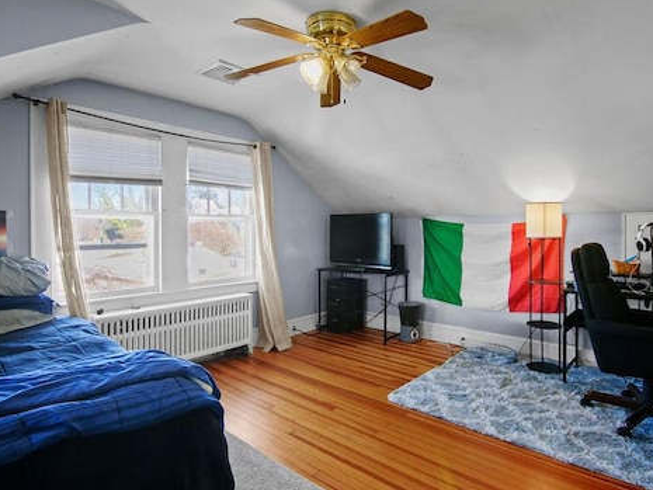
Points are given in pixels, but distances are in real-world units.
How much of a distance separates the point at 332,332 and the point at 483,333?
1816 millimetres

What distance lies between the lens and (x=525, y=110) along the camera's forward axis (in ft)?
8.56

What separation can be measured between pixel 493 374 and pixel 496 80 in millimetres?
2382

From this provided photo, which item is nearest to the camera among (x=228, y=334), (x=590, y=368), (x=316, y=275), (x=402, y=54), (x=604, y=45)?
(x=604, y=45)

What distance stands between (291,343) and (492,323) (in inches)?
87.2

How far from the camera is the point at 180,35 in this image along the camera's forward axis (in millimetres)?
2516

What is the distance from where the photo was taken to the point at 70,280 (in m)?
3.13

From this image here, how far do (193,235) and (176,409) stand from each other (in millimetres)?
2820

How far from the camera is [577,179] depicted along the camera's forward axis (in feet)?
10.1

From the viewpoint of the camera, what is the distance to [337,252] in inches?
192

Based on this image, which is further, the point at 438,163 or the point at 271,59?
the point at 438,163

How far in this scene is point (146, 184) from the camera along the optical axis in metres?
3.66

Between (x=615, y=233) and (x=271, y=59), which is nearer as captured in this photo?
(x=271, y=59)

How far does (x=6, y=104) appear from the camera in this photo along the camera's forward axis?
3.01 metres

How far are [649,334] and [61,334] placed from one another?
10.9ft

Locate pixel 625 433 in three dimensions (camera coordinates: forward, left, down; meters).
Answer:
(2.18, -1.81, 1.14)

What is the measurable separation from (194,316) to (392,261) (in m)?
2.21

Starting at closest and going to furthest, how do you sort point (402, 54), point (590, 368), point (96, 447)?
point (96, 447) → point (402, 54) → point (590, 368)

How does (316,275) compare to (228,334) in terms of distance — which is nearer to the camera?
(228,334)

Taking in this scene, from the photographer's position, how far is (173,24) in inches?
93.6

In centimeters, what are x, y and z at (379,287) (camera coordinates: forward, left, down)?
(499, -71, 55)

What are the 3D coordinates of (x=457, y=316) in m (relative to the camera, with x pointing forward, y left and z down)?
(4.32, -1.50, 0.82)

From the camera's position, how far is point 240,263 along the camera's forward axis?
14.6ft
